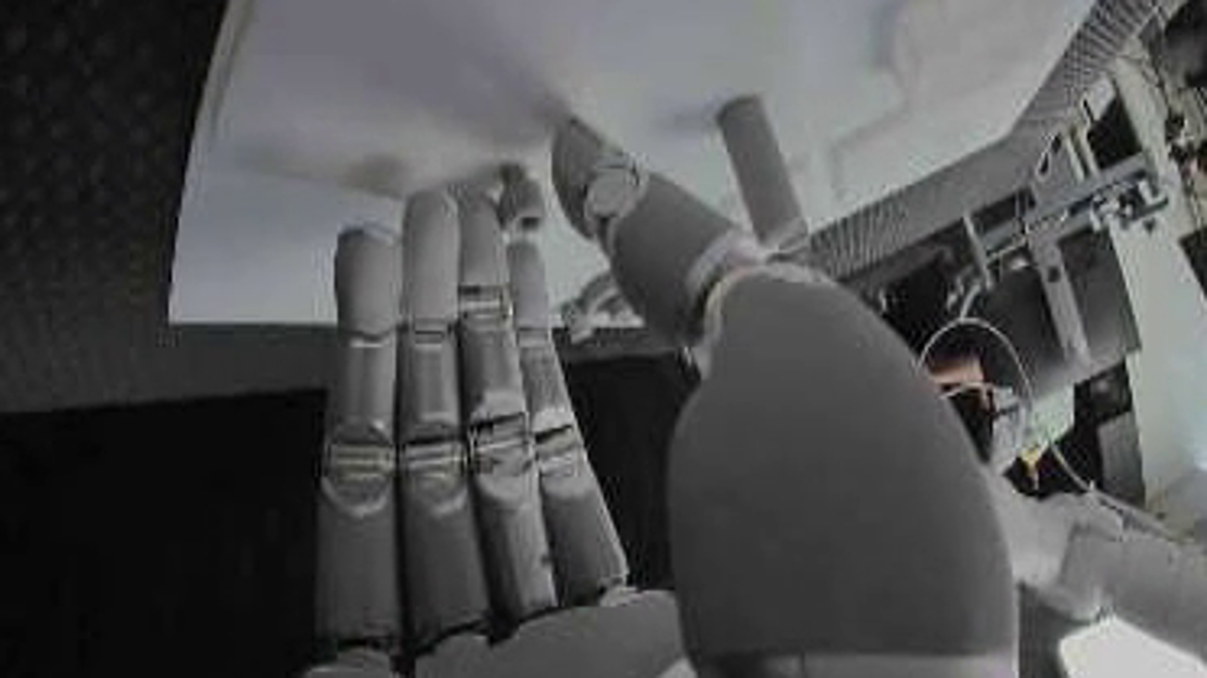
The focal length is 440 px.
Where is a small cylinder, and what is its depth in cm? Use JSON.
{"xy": [751, 167], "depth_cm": 12.4}
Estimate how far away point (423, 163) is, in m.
0.106
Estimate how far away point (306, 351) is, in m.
0.206
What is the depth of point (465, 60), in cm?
8.2
